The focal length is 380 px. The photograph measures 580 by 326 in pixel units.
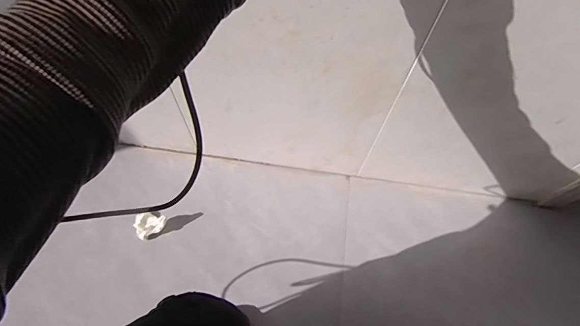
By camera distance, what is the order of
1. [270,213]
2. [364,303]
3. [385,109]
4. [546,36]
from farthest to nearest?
[270,213] > [364,303] > [385,109] > [546,36]

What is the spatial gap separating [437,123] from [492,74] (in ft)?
0.465

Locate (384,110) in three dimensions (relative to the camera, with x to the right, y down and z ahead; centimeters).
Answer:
(16.7, -9.2, 66.6)

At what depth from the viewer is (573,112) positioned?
0.602 meters

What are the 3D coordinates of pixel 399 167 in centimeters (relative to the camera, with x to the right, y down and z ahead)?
(24.9, 1.1, 86.1)

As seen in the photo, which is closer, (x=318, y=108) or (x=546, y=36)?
(x=546, y=36)

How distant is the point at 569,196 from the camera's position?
0.855m

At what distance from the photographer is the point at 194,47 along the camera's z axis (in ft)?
0.880

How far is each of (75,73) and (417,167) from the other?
76.4 cm

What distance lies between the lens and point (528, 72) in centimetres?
52.8

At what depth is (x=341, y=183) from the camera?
0.920 m

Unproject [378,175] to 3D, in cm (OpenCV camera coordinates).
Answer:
(21.3, 3.0, 91.0)

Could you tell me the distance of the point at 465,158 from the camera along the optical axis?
2.545ft

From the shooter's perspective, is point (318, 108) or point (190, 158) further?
point (190, 158)

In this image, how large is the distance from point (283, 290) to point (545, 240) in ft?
2.094

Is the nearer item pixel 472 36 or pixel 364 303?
pixel 472 36

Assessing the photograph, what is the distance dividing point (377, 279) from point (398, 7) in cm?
56.8

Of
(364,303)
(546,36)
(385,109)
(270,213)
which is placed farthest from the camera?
(270,213)

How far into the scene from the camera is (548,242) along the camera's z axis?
0.903m

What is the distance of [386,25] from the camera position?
1.608 ft

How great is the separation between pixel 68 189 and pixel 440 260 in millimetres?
805

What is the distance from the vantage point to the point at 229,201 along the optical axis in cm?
88.2

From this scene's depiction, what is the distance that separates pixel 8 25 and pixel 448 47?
0.487 metres
